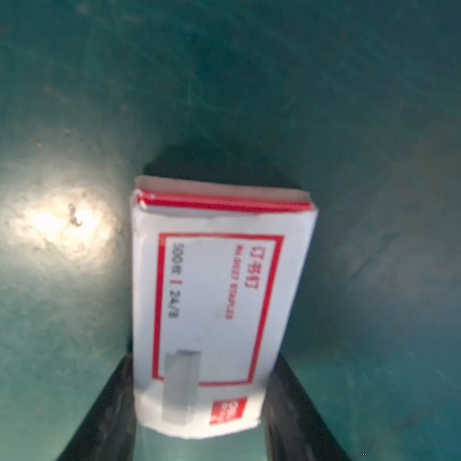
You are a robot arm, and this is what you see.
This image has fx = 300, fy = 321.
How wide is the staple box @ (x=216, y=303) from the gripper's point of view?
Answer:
3.9 centimeters
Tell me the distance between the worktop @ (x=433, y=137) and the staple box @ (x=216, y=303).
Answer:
That's roughly 5.8 centimeters.
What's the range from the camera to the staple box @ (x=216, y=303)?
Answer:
About 7.1 centimeters from the camera.
